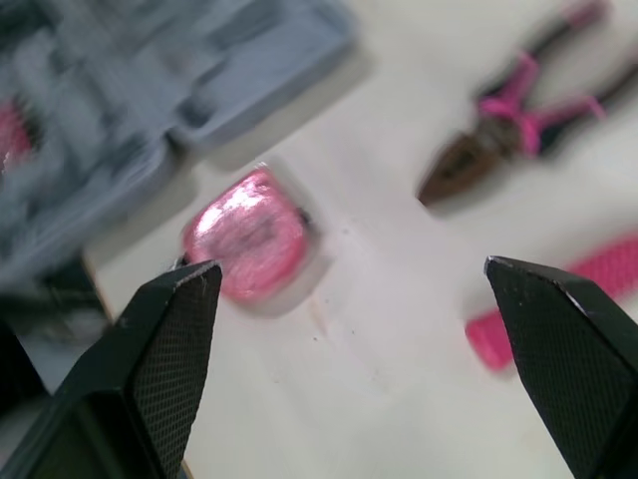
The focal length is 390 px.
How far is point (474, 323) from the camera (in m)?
0.168
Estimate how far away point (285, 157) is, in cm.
22.1
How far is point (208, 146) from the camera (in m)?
0.217
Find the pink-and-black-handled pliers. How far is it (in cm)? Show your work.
Pixel: (510, 129)
Opposite edges: (495, 82), (554, 145)
Apparent size = √((554 − 495)² + (145 − 82)²) = 86 px
True size ≈ 4.4 cm
Depth = focal length × true size ÷ apparent size = 390 × 4.4 ÷ 86 = 20.0 cm
